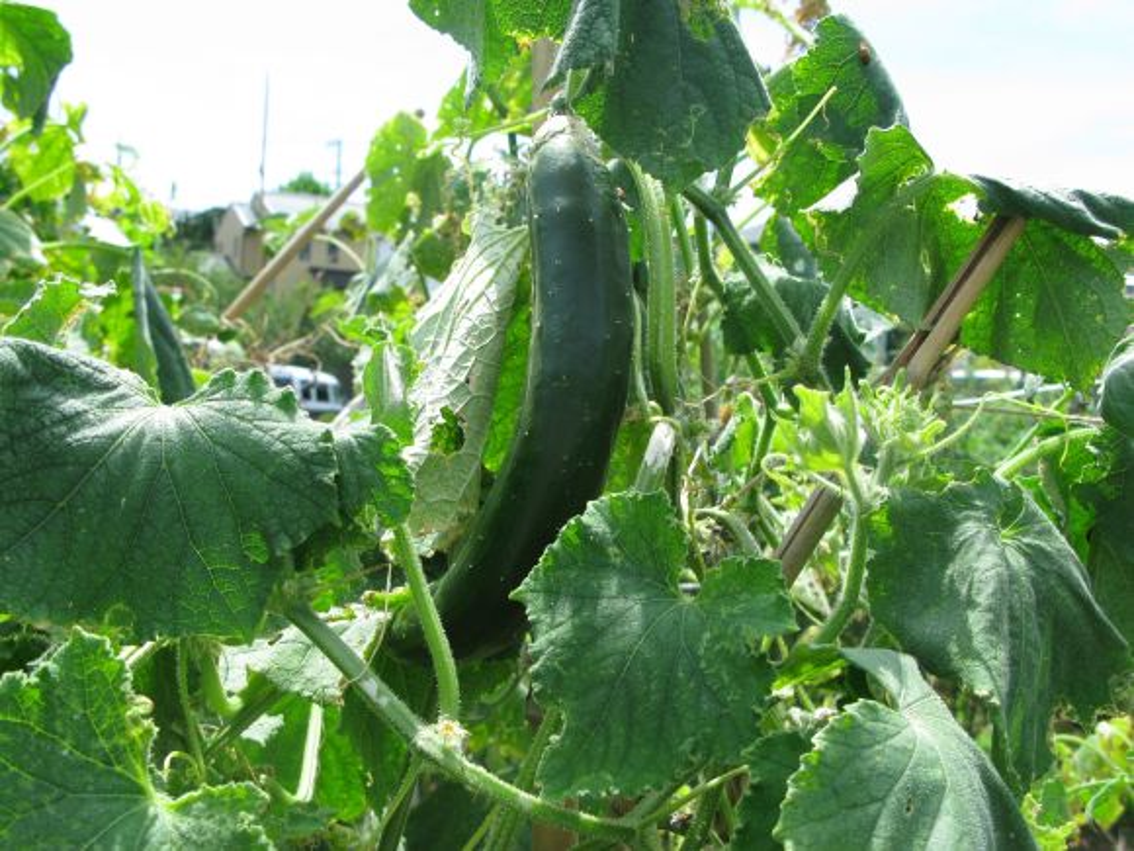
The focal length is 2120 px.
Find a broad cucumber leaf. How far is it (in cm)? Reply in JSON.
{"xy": [462, 376], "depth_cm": 98.8}
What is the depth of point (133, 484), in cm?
81.4
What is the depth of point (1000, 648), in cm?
83.7
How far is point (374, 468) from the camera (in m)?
0.837
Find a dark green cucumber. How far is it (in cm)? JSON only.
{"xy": [552, 394], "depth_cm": 91.7}
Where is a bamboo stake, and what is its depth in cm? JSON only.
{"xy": [917, 376], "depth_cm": 98.9}
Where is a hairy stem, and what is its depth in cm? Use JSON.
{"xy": [435, 734], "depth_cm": 83.3}
